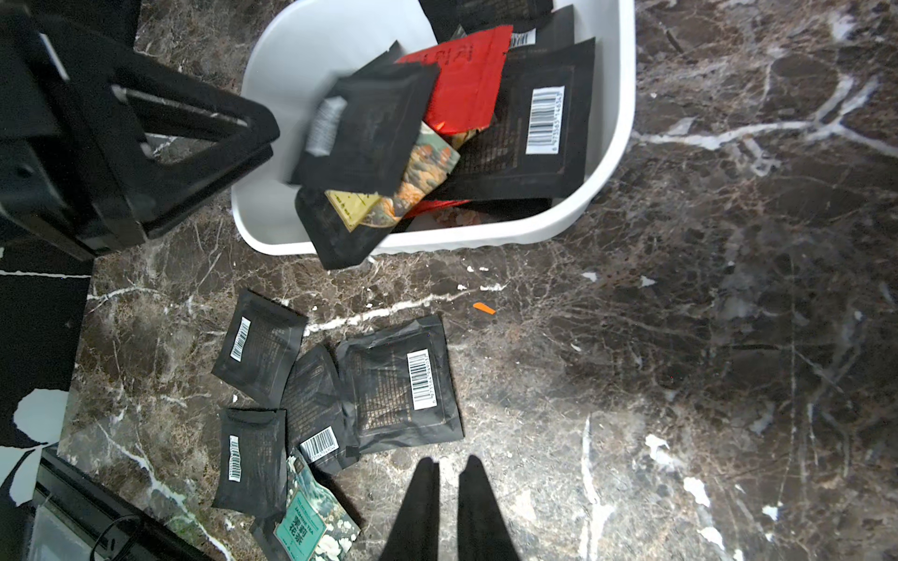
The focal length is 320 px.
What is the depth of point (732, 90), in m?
0.17
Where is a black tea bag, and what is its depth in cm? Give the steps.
Pixel: (260, 349)
Endpoints: (244, 391), (276, 304)
Apparent size = sqrt((276 - 244)^2 + (391 - 304)^2) = 93 px
Real size ≈ 7.7 cm
Distance = focal length * real size / apparent size = 320 * 7.7 / 93 = 26.5 cm
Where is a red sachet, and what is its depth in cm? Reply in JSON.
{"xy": [469, 59], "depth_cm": 16.7}
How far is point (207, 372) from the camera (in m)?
0.31
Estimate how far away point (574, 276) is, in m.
0.19
